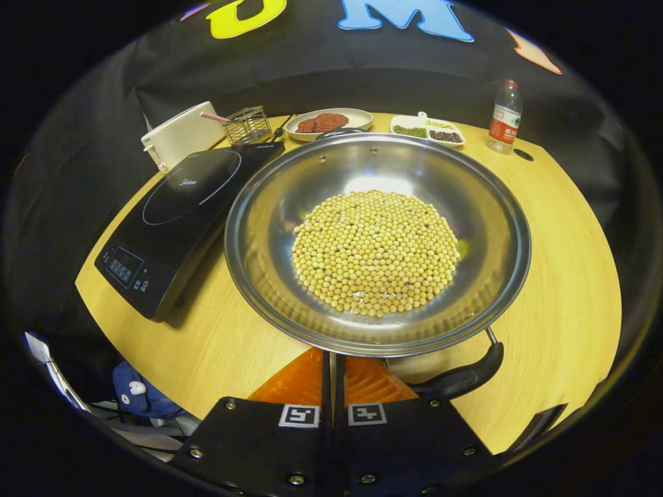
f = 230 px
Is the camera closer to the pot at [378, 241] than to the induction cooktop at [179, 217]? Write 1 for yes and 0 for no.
1
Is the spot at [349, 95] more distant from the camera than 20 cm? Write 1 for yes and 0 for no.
1
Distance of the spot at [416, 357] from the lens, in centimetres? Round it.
15 cm or so.
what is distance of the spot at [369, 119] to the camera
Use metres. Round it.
It's about 0.44 m away.
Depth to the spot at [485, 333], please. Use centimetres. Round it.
Roughly 15 cm from the viewpoint.
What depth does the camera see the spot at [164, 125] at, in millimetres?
Depth: 335 mm.
